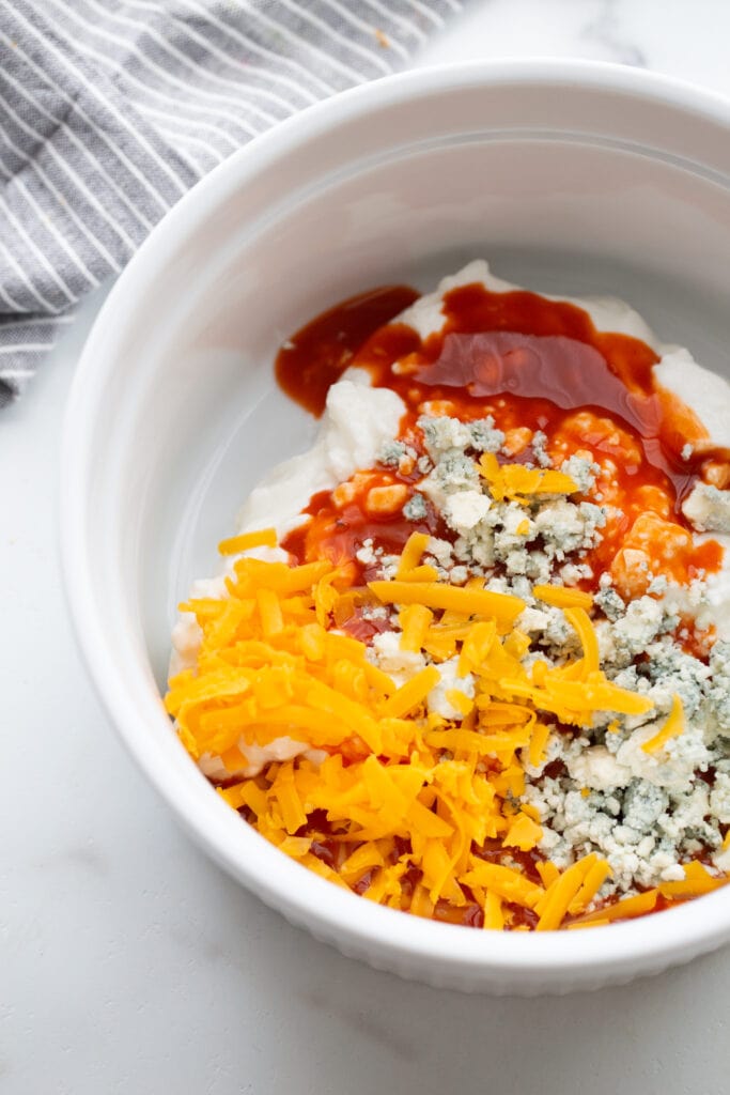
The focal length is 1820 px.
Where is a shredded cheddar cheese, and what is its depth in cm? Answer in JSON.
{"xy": [522, 481], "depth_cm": 45.4}
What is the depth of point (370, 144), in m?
0.455
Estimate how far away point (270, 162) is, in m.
0.444
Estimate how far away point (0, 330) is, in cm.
50.0
